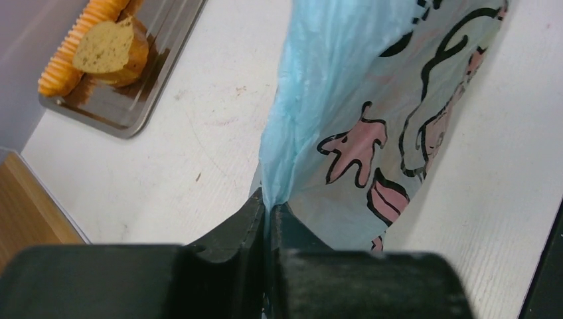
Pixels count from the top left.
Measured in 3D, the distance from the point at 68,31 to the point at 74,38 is 71mm.
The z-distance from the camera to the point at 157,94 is 420mm.
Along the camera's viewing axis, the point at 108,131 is 432mm out.
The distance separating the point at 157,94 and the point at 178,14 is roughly 142mm.
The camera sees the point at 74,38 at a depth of 476mm.
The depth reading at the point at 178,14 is 456mm.
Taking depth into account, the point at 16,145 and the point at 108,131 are 213mm apart.
